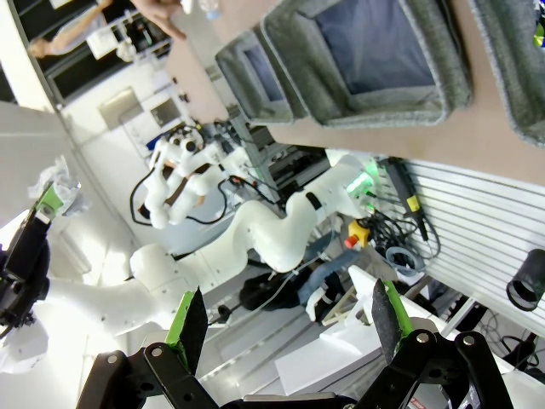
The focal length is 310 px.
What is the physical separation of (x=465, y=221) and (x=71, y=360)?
250.0cm

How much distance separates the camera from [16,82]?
3851mm

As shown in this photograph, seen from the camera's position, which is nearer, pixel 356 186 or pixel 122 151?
pixel 356 186

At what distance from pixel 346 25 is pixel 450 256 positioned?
64.5cm

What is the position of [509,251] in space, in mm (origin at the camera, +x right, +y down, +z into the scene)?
(520, 87, 535)

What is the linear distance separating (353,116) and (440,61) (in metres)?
0.223

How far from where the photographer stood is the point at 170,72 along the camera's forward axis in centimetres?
235.1

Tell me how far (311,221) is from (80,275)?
2881 mm

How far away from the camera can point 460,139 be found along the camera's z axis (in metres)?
0.368

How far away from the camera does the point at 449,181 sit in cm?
61.0

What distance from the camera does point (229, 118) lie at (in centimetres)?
176.3

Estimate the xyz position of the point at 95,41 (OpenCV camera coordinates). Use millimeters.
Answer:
(-2833, -2756, 3924)

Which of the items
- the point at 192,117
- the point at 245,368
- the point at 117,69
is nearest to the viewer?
the point at 192,117

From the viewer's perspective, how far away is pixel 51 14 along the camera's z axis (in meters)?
3.246

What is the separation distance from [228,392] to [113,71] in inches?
229.94

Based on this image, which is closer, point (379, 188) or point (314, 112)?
point (314, 112)

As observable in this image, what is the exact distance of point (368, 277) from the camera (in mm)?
1110

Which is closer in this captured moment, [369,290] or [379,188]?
[379,188]

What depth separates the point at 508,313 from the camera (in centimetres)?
61.6

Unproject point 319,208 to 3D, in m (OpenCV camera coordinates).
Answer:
(0.135, -0.011, 0.866)

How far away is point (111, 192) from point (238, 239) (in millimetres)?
5844

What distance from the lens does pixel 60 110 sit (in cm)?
482.5

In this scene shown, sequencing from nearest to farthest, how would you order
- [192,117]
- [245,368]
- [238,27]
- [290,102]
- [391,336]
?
[391,336]
[290,102]
[238,27]
[192,117]
[245,368]
